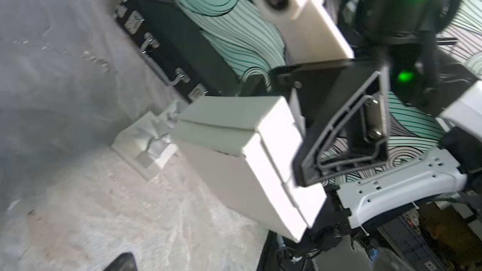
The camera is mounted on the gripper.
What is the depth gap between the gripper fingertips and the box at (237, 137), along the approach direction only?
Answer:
Estimated 2.0 inches.
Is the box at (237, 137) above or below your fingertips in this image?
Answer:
In the image, the box at (237, 137) is above the fingertips.
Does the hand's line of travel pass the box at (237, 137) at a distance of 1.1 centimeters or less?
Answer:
No
